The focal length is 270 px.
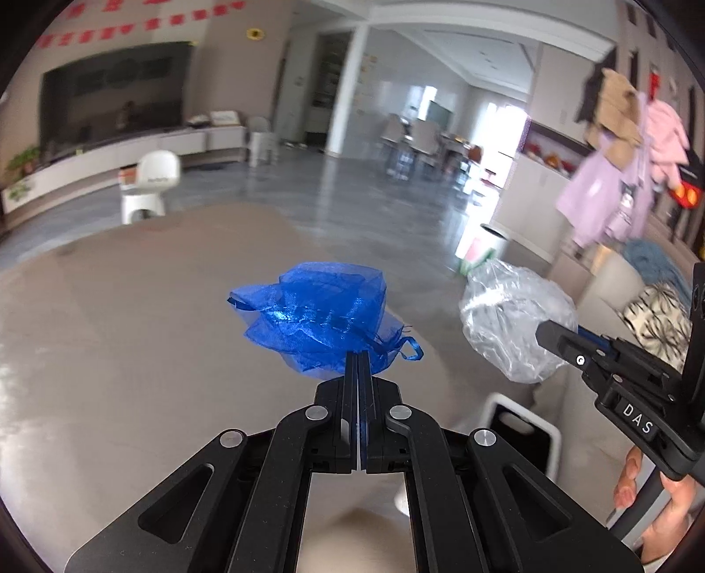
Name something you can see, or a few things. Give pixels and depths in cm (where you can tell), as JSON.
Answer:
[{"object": "white bin", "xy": [511, 423], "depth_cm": 44.8}, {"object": "crumpled blue mesh bag", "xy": [317, 315]}, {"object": "grey table", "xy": [110, 335]}, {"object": "clear bag", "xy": [516, 324]}]

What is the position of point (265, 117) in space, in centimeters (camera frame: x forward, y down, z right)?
(248.6, -201.1, -101.6)

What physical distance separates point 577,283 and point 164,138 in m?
3.132

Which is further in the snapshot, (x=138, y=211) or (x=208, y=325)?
(x=138, y=211)

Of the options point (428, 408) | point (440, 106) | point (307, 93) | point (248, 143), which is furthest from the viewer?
point (440, 106)

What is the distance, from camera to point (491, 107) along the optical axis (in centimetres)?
401.1

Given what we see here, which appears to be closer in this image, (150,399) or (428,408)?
(150,399)

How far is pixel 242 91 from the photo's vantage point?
2090 millimetres

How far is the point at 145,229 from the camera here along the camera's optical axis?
0.436 metres

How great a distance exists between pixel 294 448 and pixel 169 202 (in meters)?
1.555

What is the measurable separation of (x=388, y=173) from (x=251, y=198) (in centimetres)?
227.7

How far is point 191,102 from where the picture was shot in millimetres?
1757

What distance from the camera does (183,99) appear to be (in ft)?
5.388

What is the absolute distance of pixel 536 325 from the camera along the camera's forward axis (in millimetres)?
134

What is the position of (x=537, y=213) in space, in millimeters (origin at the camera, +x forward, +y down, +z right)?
(2039, -765, 1713)

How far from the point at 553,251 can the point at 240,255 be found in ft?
8.675

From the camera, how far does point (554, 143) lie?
188.7cm

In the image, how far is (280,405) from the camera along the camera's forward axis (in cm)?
24.4
